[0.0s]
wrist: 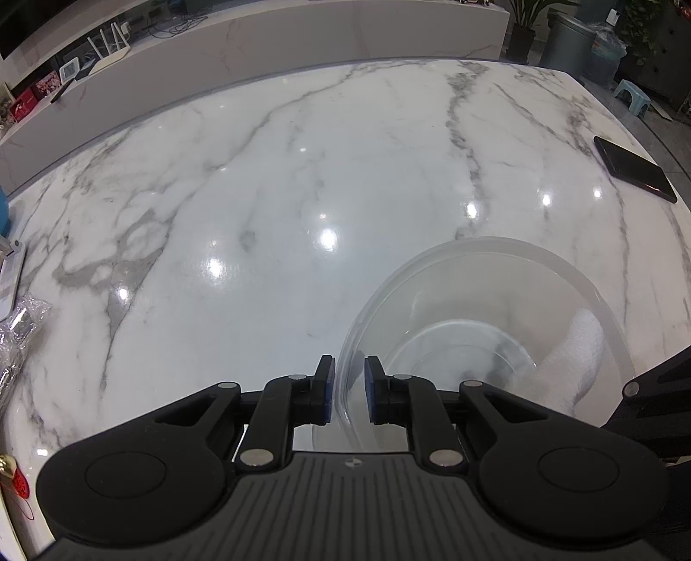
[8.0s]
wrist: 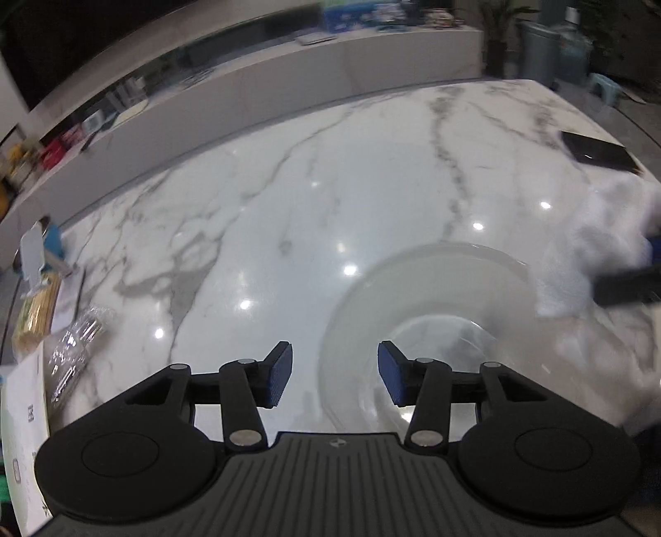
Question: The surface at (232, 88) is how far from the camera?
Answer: 1.176 metres from the camera.

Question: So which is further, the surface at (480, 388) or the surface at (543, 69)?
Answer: Looks like the surface at (543, 69).

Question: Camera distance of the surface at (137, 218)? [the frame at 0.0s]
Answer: Close to 0.276 metres.

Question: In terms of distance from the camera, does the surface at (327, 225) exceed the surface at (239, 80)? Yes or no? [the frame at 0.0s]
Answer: No

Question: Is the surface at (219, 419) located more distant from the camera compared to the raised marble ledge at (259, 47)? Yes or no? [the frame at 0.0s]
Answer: No

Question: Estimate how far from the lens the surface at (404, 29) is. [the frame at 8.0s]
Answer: The depth is 1.165 metres.

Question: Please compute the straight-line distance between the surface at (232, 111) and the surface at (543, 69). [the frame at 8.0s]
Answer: It's about 1.797 metres.

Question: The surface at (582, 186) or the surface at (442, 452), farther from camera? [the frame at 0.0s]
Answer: The farther one is the surface at (582, 186).

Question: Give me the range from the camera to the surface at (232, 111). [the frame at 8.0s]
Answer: It's 1.273 metres away.

